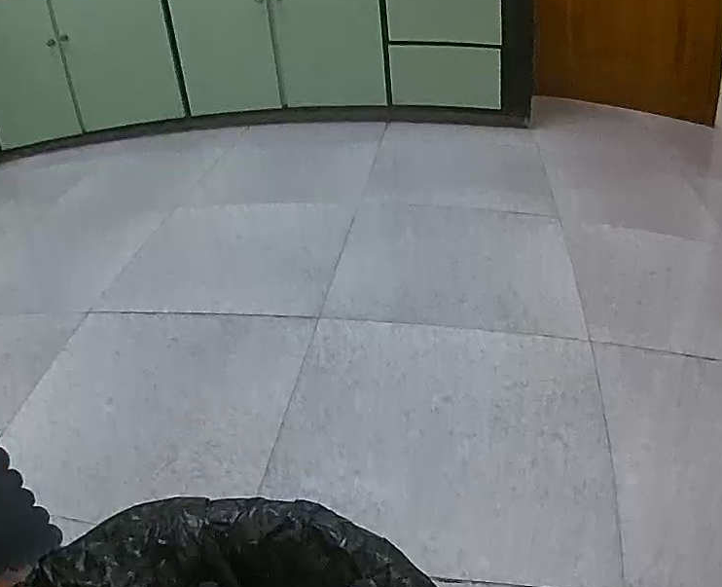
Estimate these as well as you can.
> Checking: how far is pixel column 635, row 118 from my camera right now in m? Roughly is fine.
Maybe 2.2 m.
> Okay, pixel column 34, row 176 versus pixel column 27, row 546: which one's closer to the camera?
Pixel column 27, row 546 is closer to the camera.
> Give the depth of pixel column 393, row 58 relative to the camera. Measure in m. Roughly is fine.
Looks like 1.9 m.
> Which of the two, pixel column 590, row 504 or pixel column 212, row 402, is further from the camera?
It would be pixel column 212, row 402.
